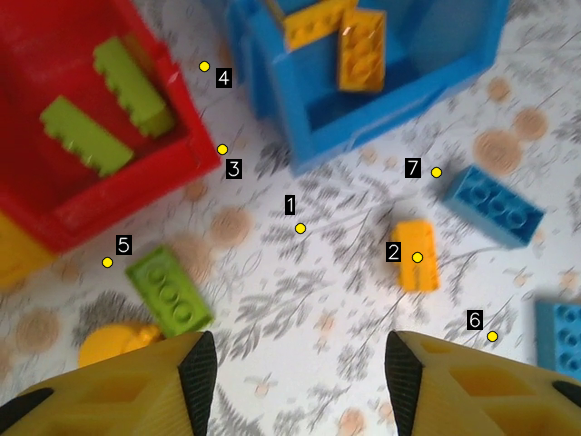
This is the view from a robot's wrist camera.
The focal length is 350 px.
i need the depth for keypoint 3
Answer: roughly 0.269m
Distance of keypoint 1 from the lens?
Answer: roughly 0.263m
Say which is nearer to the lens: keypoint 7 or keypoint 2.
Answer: keypoint 2
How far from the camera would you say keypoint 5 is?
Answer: roughly 0.249m
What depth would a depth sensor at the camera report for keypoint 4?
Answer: roughly 0.280m
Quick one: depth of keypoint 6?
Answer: roughly 0.259m
